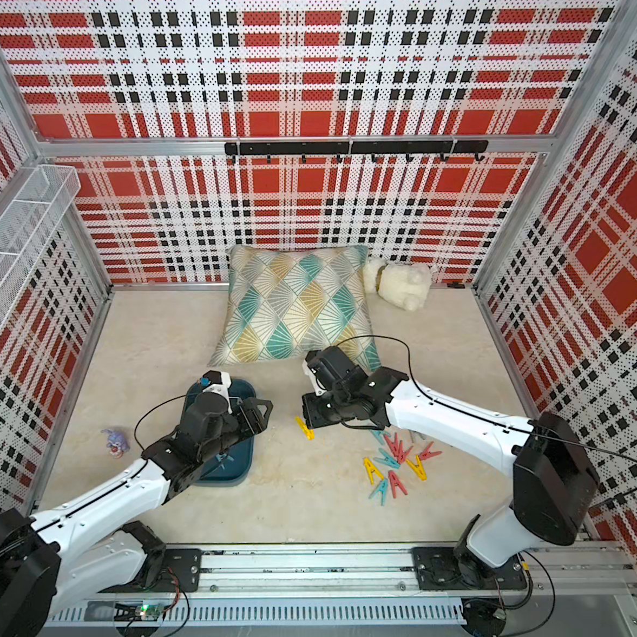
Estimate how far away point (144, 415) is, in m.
0.722
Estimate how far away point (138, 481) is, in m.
0.550
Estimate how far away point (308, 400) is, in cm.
74.7
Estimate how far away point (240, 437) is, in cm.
73.8
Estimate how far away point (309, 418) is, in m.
0.735
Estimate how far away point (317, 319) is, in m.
0.950
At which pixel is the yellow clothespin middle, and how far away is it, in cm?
(372, 471), 85.8 cm
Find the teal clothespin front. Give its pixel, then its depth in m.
(382, 487), 0.832 m
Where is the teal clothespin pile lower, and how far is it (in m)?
(385, 459), 0.881 m
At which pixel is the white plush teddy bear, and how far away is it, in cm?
(398, 287), 113.0 cm
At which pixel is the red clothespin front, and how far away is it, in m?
(395, 483), 0.842 m
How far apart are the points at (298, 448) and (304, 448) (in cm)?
1.5
